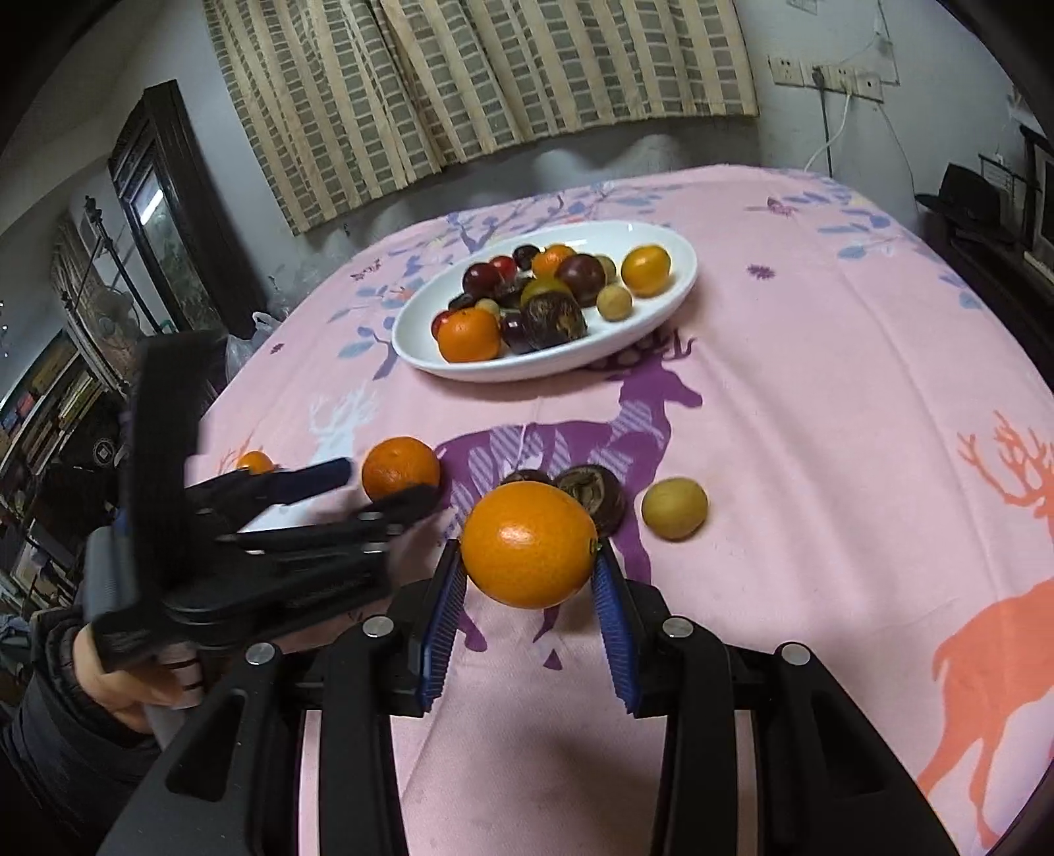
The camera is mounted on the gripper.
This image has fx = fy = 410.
Is the small orange fruit seen at <528, 542> narrow enough relative to a 0.7 inches gripper opening?
A: Yes
B: No
B
The white oval plate seen at <612, 239> is fixed. To meet it, should the small orange fruit seen at <528, 542> go farther from the camera or closer to the camera? Select one of those two.
A: farther
B: closer
A
The small orange fruit seen at <528, 542> stays where it is. Does the white oval plate seen at <612, 239> need to move up or down in the image to get there?
A: down
B: up
A
